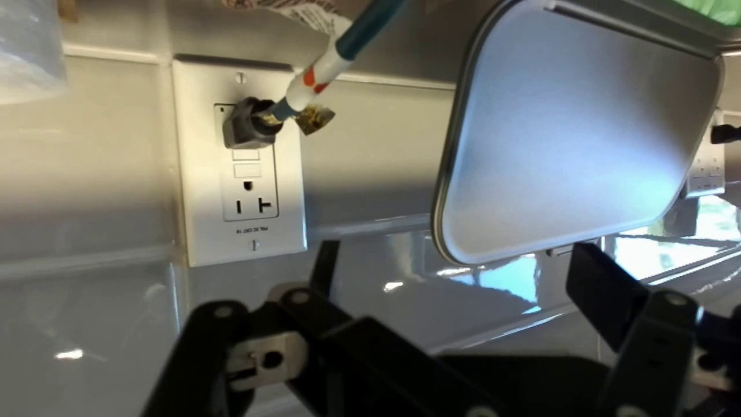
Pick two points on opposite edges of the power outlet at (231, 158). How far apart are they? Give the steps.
True size ≈ 6.9 cm
Opposite edges: (180, 163), (300, 153)
Size in pixels = √((300 − 180)² + (163 − 153)²) = 120 px
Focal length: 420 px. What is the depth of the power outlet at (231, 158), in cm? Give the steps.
Depth = focal length × true size / size in pixels = 420 × 6.9 / 120 = 24.1 cm
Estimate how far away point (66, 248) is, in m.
0.208
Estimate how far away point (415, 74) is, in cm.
31.4
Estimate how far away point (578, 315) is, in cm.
45.0
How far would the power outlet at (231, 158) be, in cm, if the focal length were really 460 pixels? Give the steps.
Depth = focal length × true size / size in pixels = 460 × 6.9 / 120 = 26.4 cm
